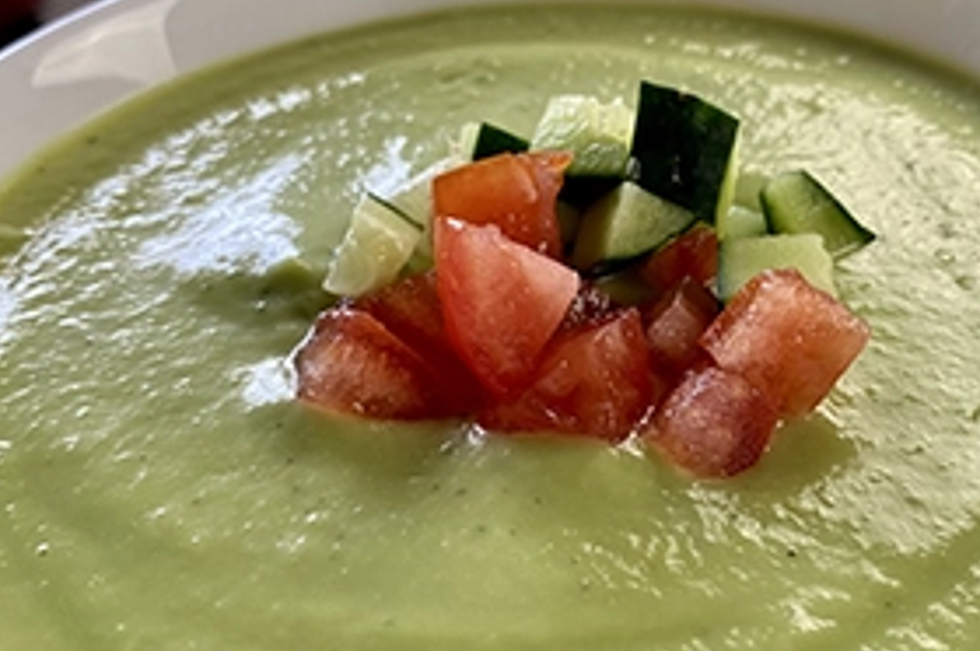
- Depth-wise, which is further back, the surface at (271, 337) or the surface at (911, 628)?
- The surface at (271, 337).
- Tell me the distance from the viewpoint to the diced cucumber near (684, 148). Give it in meters.
- 0.263 m.
- Does the surface at (565, 635) or the surface at (29, 267) sit farther from the camera?
- The surface at (29, 267).
- Estimate the distance from the camera to the diced tomato near (498, 302). Give it in meters.
- 0.251 m.
- Estimate the distance that separates the diced cucumber near (684, 148) and the diced tomato near (498, 302). Give it in meters.
- 0.028 m.
